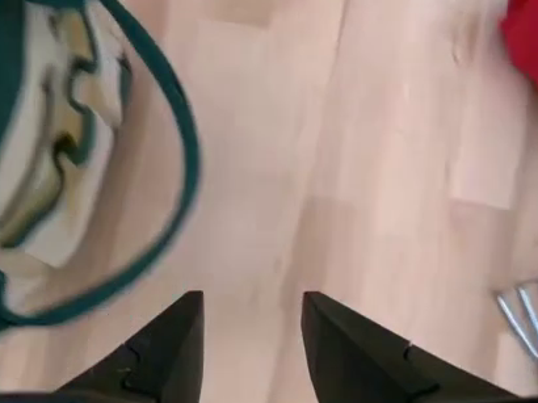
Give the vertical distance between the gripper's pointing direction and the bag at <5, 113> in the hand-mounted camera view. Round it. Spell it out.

up five centimetres

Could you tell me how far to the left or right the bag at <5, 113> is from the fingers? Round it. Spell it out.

left eight centimetres

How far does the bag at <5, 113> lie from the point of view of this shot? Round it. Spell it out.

thirteen centimetres

